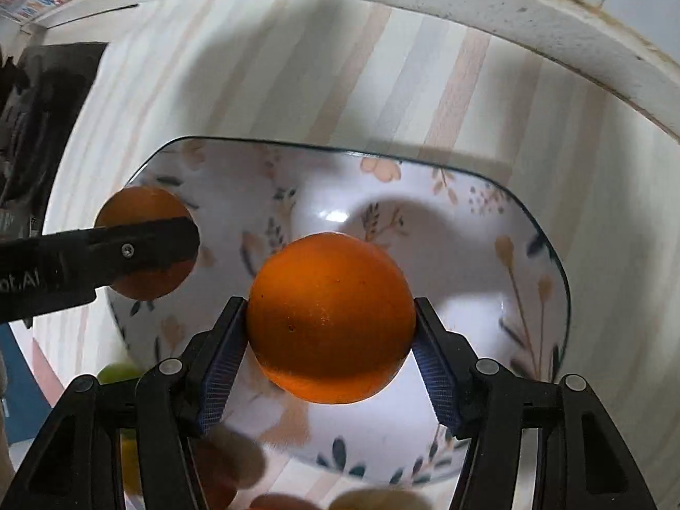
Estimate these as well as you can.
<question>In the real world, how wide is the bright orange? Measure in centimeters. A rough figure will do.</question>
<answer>In reality, the bright orange is 5 cm wide.</answer>
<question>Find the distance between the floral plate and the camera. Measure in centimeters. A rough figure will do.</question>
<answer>The distance from the camera to the floral plate comes out to 11 cm.</answer>
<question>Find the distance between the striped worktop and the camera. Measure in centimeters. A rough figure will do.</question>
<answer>The striped worktop has a depth from the camera of 19 cm.</answer>
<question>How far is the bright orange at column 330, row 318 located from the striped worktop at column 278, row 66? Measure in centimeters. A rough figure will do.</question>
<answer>The vector from the bright orange to the striped worktop has a length of 16 cm.</answer>
